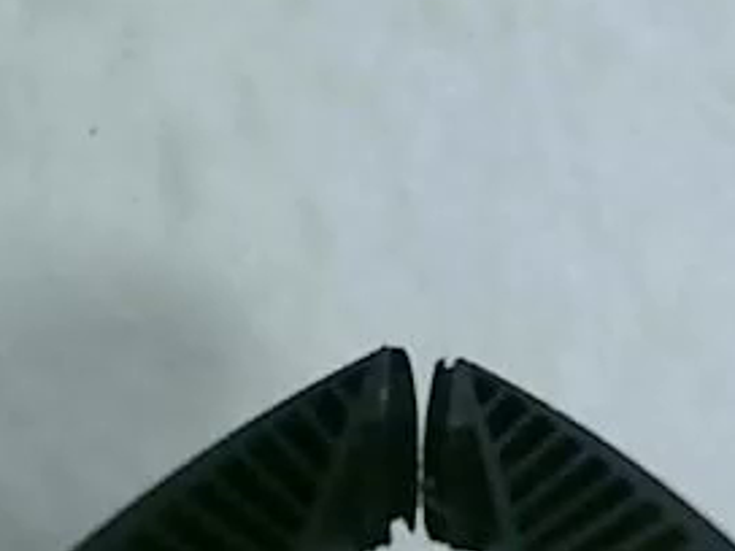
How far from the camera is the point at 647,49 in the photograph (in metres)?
0.200

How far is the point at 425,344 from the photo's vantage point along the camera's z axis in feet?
0.605

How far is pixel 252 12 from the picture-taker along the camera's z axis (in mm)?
179

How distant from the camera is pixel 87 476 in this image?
0.539ft

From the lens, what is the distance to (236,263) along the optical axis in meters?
0.173

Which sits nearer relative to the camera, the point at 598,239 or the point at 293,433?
the point at 293,433

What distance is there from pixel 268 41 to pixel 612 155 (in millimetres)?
59

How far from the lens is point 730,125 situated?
0.673ft

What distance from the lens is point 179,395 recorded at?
168 millimetres

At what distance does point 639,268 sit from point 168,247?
0.077 meters

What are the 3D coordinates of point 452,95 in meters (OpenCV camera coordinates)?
(0.013, -0.028, 0.188)

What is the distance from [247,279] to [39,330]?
28 mm

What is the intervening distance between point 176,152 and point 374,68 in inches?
1.29

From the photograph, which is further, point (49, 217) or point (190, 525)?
point (49, 217)

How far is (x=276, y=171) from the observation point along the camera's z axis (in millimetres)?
176

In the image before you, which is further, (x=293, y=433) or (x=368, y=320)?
(x=368, y=320)

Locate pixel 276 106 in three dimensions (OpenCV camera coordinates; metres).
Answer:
(-0.013, -0.025, 0.178)

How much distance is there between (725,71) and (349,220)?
0.244 ft

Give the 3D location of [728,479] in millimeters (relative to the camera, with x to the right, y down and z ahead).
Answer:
(61, 34, 202)

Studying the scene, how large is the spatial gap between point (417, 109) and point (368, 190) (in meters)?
0.015

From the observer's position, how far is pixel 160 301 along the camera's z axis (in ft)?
0.556
